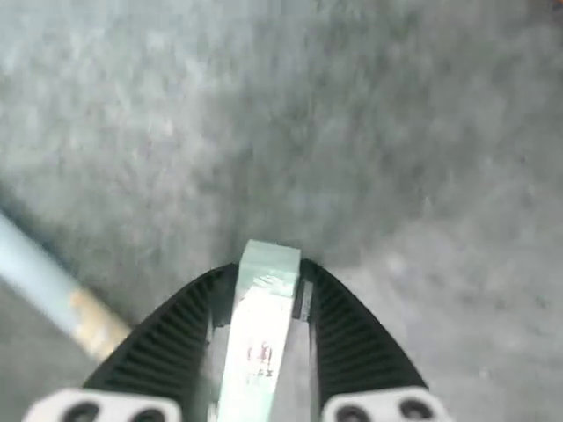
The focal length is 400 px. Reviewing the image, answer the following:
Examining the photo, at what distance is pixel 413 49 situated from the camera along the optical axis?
0.328ft

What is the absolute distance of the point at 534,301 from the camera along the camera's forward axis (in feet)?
0.426

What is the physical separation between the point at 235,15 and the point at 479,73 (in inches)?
2.49

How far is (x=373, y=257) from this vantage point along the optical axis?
0.407 feet

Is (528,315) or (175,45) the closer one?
(175,45)

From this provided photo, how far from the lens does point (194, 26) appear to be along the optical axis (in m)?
0.099

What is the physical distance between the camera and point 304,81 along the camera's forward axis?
0.339 feet

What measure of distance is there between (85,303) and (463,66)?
0.129 metres

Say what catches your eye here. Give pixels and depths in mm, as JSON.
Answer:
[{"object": "pale green flat stick", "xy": [263, 303], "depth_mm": 113}, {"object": "white pen", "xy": [52, 294], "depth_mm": 121}]

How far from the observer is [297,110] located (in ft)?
0.349

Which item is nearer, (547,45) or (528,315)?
(547,45)

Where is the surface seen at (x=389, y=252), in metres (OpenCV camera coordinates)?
(0.031, 0.013, 0.123)

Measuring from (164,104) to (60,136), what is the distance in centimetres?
3.2

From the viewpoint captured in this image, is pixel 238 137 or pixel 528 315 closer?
pixel 238 137

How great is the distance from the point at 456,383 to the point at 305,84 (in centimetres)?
11.9

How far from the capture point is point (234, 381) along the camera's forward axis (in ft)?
0.408

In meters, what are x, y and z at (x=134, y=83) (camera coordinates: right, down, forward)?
(-0.041, -0.034, 0.104)

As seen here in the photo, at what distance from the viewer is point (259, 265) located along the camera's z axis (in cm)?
11.2
